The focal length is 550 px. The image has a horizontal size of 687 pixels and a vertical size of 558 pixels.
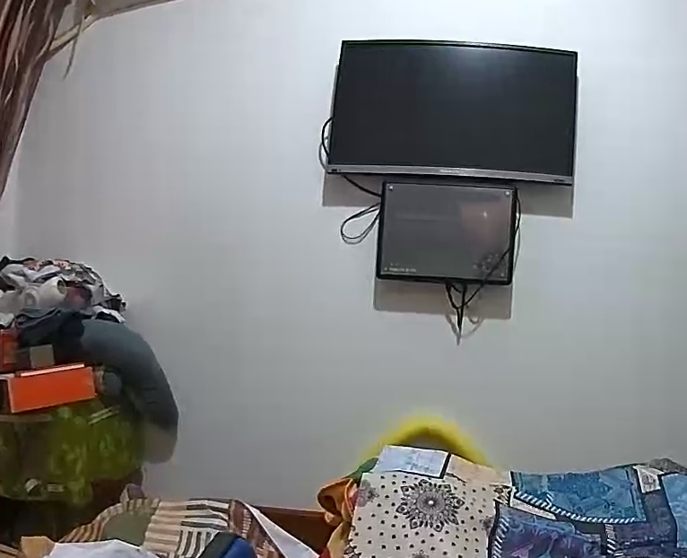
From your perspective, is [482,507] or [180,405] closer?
[482,507]

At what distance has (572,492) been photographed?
92.3cm

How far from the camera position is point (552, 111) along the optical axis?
5.042 ft

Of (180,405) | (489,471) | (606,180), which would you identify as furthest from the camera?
(180,405)

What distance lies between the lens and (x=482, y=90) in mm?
1581

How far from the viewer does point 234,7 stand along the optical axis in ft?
6.05

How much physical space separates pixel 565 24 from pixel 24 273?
1.93 meters

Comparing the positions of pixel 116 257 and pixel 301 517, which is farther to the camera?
pixel 116 257

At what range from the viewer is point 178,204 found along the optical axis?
1.86 m

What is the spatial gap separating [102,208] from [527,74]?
5.001 ft

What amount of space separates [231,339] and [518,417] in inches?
38.00

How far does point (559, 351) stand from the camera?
158.6cm

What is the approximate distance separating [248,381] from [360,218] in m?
0.64

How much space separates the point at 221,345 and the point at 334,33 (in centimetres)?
109.6

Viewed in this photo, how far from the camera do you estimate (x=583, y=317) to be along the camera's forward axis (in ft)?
5.16

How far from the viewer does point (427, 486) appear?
32.67 inches

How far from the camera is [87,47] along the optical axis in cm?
198.5

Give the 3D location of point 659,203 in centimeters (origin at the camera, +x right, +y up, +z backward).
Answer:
(96.8, 27.5, -152.5)

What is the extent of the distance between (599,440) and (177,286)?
149.5cm

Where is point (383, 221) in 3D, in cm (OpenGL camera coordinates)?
(11.4, 17.1, -163.1)

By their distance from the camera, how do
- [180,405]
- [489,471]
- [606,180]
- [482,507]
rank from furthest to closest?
1. [180,405]
2. [606,180]
3. [489,471]
4. [482,507]

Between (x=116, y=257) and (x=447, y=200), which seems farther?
(x=116, y=257)

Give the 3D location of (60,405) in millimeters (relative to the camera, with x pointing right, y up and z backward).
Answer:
(-845, -312, -1432)
